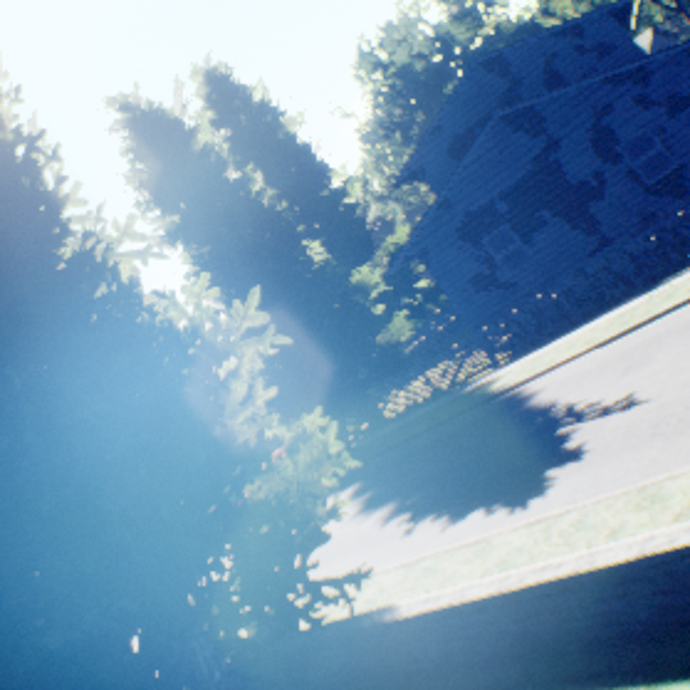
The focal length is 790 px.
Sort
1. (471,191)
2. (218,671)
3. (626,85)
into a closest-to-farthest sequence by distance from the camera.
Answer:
1. (218,671)
2. (626,85)
3. (471,191)

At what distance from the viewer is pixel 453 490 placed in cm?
1623

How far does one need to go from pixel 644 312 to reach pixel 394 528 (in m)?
8.07

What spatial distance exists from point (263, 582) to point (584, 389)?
9333 millimetres

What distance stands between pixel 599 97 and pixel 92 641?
78.5 feet

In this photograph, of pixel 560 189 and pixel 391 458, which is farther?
pixel 560 189

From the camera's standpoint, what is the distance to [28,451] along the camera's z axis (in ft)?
34.0

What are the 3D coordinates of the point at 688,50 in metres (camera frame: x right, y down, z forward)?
(10.04, -9.06, 25.99)

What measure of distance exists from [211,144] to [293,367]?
31.0 feet

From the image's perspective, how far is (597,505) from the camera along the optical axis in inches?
435

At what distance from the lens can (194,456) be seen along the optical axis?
8.57m

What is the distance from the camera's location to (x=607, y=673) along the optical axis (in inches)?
305

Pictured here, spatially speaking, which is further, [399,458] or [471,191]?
[471,191]

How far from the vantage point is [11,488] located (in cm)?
905

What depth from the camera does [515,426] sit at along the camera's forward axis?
18.0 m

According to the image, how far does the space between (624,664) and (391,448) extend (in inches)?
680

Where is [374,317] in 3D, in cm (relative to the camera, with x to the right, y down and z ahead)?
(79, -105, 2794)

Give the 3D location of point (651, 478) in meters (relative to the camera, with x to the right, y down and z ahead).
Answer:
(3.52, 1.52, 10.83)

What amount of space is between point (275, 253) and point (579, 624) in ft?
75.6

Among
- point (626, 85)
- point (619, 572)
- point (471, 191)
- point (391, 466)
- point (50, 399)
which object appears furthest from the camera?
point (471, 191)

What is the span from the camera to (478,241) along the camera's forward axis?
29.0 meters

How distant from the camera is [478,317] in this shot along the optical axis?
2959cm

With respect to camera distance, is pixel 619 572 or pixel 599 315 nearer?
pixel 619 572
